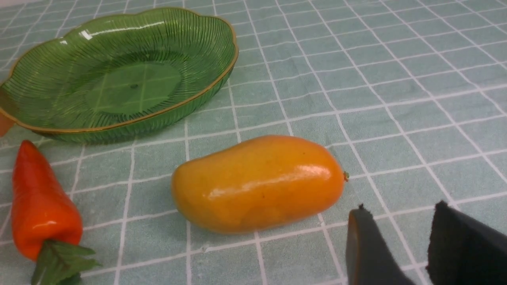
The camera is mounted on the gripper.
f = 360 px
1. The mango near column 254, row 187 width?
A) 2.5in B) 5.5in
A
